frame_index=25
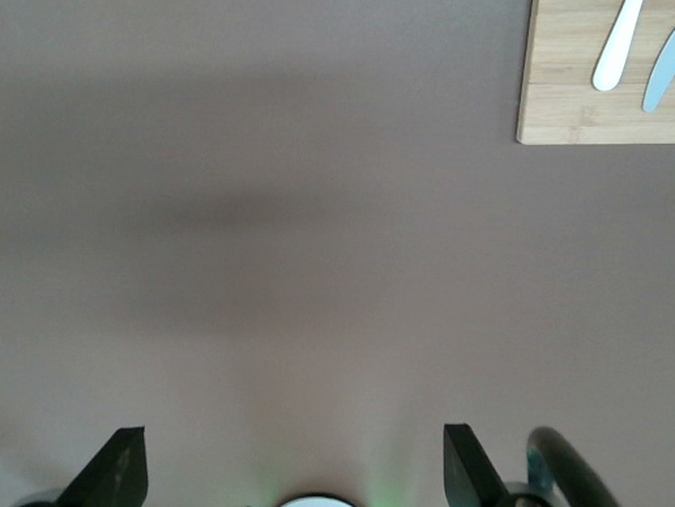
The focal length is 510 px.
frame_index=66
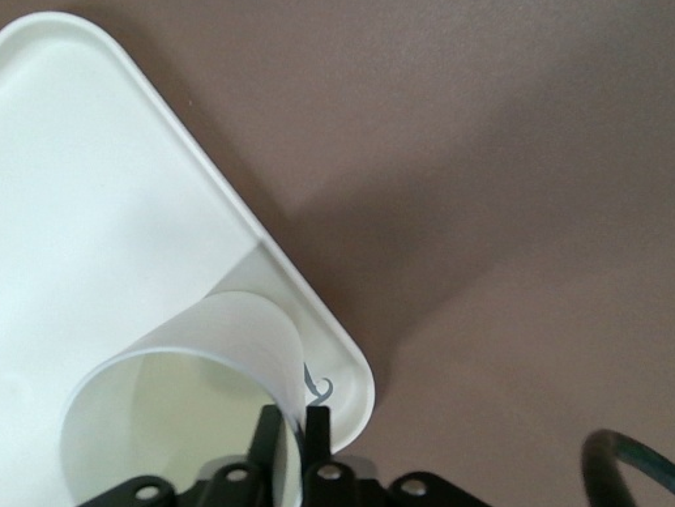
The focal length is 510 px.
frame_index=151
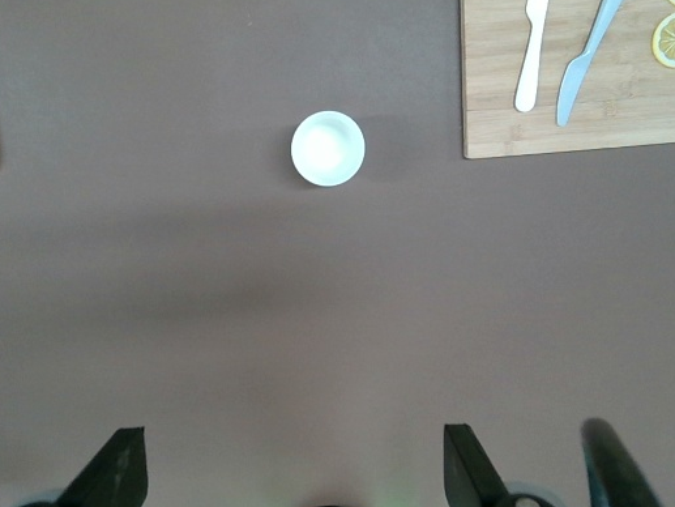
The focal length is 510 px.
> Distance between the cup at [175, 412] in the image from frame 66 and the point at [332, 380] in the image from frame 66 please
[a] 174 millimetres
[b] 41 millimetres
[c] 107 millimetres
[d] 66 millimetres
[d] 66 millimetres
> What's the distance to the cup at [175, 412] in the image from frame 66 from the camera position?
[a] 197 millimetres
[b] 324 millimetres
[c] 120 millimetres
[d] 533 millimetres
[a] 197 millimetres
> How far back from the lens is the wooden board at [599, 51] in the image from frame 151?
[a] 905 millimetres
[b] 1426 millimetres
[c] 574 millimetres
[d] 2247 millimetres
[c] 574 millimetres
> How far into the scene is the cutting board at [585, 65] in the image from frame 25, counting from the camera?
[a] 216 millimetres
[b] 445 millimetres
[b] 445 millimetres
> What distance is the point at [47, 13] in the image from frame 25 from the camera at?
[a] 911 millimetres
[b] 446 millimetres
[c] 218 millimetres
[b] 446 millimetres
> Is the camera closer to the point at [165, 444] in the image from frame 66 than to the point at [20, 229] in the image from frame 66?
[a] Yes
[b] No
[a] Yes
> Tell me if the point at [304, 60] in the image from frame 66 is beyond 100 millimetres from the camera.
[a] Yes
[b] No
[a] Yes
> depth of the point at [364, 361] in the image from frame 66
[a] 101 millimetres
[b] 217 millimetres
[b] 217 millimetres
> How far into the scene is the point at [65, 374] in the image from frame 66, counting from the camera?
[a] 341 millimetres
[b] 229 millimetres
[b] 229 millimetres
